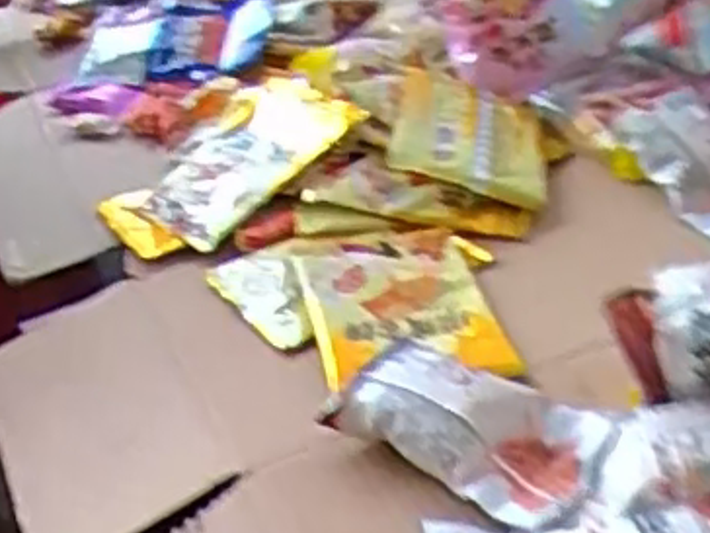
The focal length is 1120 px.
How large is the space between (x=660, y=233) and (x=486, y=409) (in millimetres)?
231

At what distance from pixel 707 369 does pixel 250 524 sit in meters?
0.225

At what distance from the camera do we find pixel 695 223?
0.718m

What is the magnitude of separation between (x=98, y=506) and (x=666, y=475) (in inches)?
11.06

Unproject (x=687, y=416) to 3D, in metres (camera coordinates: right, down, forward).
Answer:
(0.151, 0.069, 0.519)

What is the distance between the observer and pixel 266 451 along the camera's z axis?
1.863 ft

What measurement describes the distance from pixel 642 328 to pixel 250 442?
20.3 cm

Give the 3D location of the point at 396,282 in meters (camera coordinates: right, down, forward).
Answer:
(0.025, 0.009, 0.672)

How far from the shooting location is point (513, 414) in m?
0.544

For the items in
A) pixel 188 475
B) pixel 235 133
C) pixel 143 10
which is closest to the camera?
pixel 188 475

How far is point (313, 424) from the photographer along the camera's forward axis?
566 mm

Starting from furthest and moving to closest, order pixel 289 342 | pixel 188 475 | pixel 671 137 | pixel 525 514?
pixel 671 137 → pixel 289 342 → pixel 188 475 → pixel 525 514

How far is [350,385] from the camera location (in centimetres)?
55.3

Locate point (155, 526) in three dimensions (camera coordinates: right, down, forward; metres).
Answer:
(-0.100, 0.130, 0.550)

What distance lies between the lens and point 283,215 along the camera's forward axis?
2.459 feet

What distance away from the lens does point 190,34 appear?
1.001 metres

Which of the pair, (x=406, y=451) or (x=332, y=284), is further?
(x=332, y=284)

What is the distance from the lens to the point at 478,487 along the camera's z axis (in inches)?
19.90

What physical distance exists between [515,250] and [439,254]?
53mm

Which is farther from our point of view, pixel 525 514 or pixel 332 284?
pixel 332 284

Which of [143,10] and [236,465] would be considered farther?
[143,10]

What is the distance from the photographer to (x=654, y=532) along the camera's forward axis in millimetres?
461

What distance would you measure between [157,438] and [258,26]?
1.655ft
